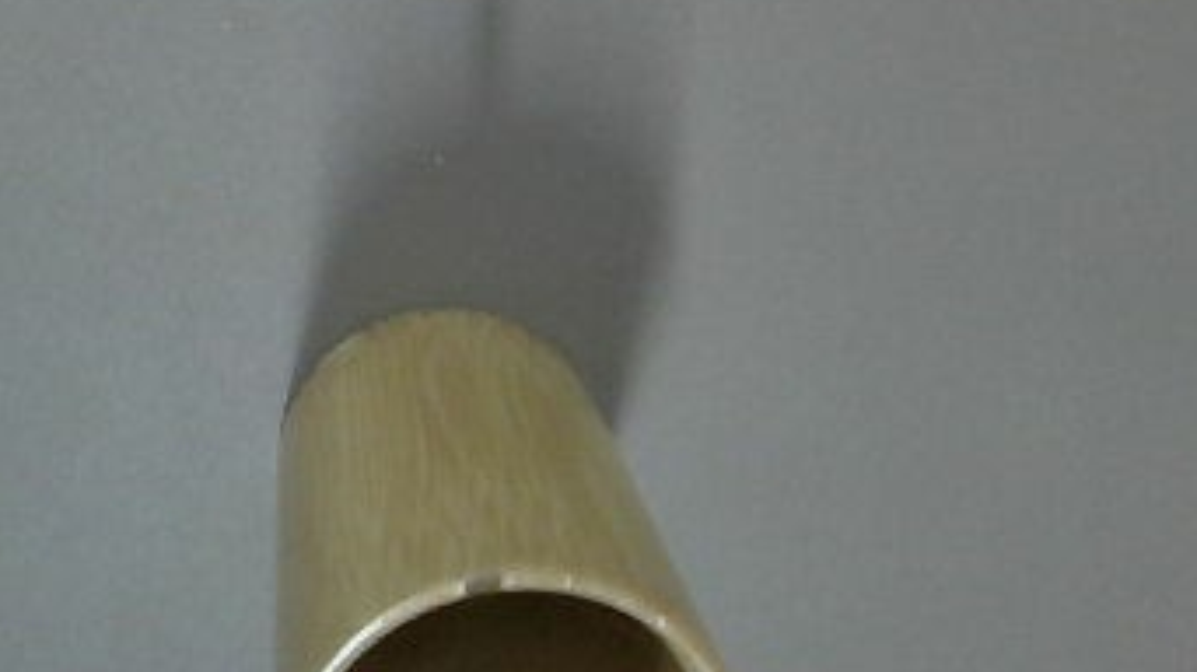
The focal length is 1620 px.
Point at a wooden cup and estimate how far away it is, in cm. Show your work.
Location: (470, 551)
Edges: (281, 633), (705, 633)
Apparent size = 705 - 281 = 424 px
Real size ≈ 7.6 cm
Depth = focal length × real size / apparent size = 1620 × 7.6 / 424 = 29.0 cm
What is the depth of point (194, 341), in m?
0.39
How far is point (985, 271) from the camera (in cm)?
39.9
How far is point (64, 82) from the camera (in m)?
0.38
